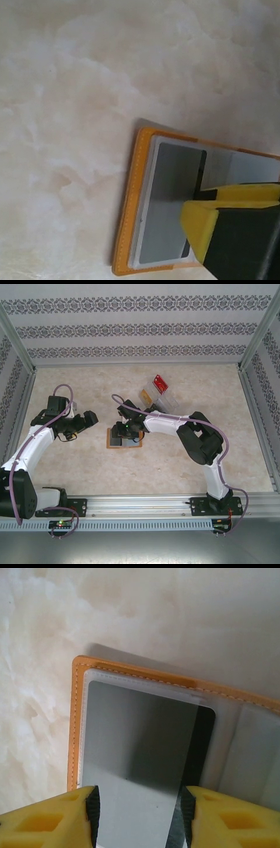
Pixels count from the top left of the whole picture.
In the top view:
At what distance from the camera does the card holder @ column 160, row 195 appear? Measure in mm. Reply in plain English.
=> Maybe 235 mm.
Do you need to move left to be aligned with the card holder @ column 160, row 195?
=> no
